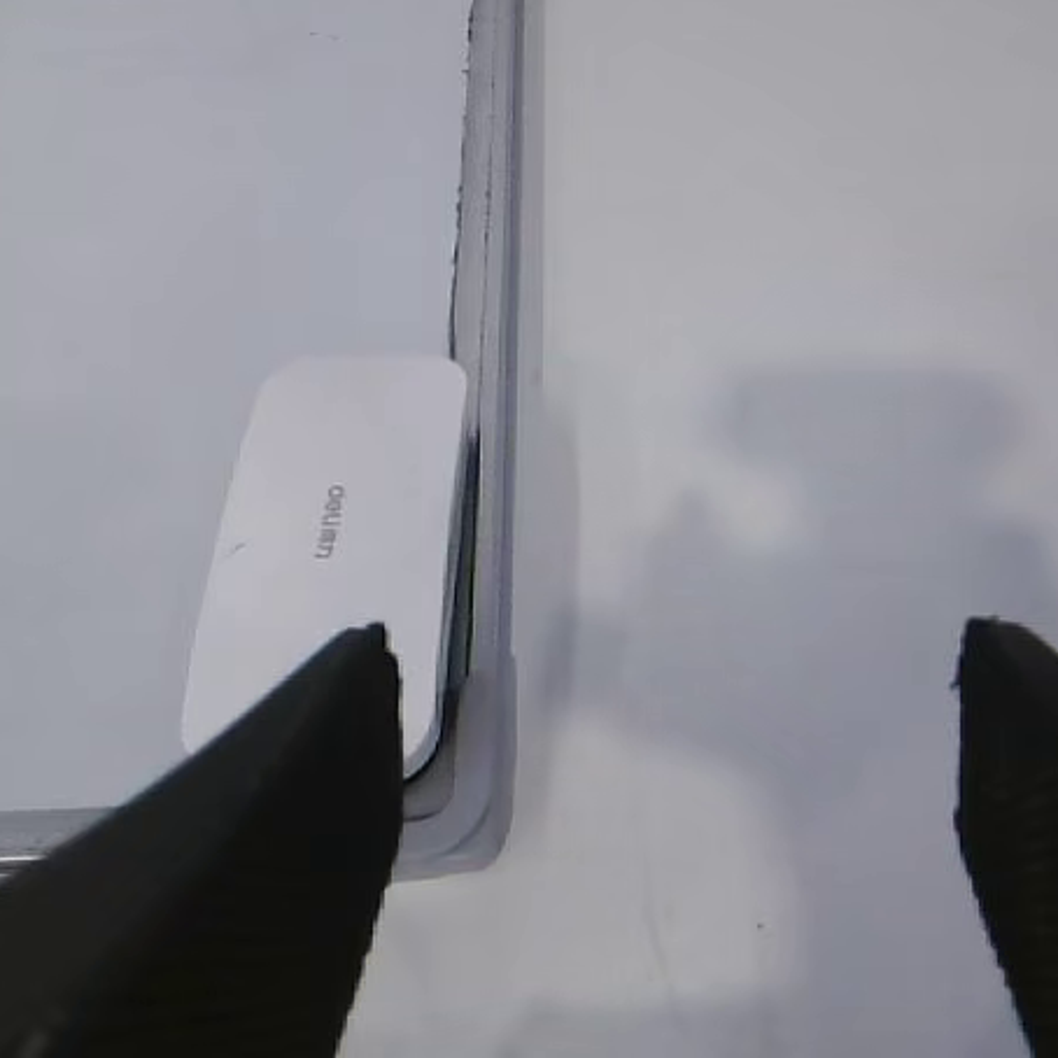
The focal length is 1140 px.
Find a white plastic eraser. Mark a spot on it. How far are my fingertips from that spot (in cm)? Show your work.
Where the fingertips would meet: pixel (677, 695), depth ≈ 12.1 cm
White plastic eraser: pixel (339, 539), depth ≈ 30.6 cm
Ahead = object depth - fingertip depth = 30.6 - 12.1 = 18.5 cm
Right of the fingertips ≈ -9.2 cm
Down from the fingertips ≈ -0.3 cm
Total distance = sqrt(ahead^2 + right^2 + down^2) = sqrt(18.5^2 + (-9.2)^2 + (-0.3)^2) = 20.7 cm
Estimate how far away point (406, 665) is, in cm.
28.6
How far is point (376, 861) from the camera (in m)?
0.110
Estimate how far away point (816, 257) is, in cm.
42.9
